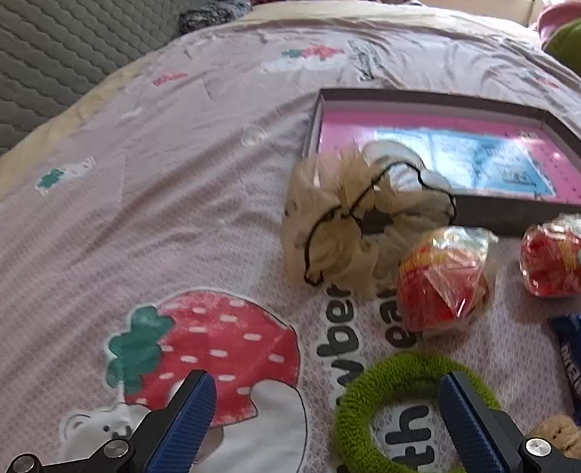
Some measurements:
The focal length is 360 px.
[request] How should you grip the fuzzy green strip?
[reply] Pinch it gently; it looks bendable.
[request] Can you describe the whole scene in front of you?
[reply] A pale cloth printed with strawberries and lettering covers the surface. On it are a dark-rimmed tray with a pink and blue inside, a crumpled beige piece with a dark cord, red items in clear wrapping and a fuzzy green strip. Two dark gripper fingers reach in from the bottom.
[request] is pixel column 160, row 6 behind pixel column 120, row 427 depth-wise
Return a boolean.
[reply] true
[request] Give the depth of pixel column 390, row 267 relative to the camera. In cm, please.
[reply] 20.3 cm
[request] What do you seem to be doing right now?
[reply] I seem to be reaching toward small items scattered on a cloth, perhaps to pick one up.
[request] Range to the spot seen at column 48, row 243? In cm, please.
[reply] 27.3 cm
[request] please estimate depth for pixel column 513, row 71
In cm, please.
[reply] 55.6 cm
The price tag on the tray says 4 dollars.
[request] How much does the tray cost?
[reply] 4 dollars
